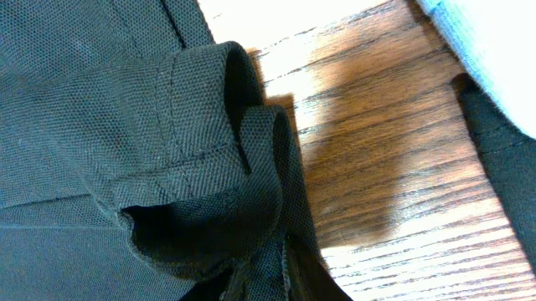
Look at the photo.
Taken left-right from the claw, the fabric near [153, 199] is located 32 millimeters to the left.
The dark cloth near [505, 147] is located 77 millimeters from the end effector's fingertips.
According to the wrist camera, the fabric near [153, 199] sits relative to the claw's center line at 26 millimeters up.
